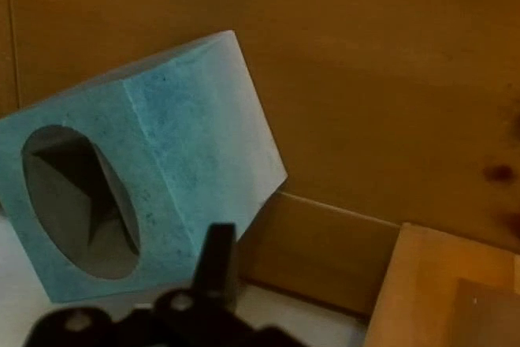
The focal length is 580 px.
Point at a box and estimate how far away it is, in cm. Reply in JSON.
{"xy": [152, 151], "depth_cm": 27.6}
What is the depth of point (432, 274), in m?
0.342
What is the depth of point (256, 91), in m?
0.389
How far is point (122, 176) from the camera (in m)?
0.286
